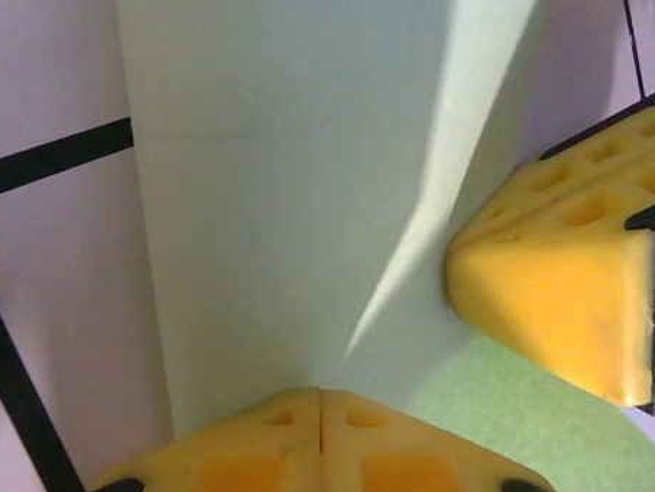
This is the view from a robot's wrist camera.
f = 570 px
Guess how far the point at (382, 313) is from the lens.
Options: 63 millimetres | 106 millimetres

106 millimetres

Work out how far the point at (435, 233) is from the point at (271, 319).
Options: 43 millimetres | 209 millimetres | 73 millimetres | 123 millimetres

43 millimetres

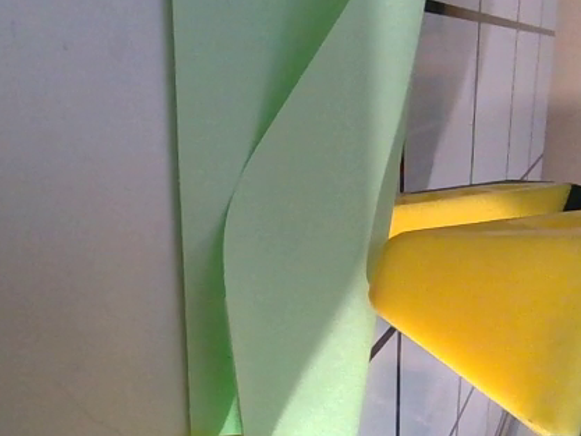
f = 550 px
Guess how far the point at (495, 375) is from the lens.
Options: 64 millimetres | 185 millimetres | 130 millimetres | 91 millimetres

91 millimetres

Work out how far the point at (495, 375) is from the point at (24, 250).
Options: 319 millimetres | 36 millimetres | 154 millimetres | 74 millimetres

74 millimetres

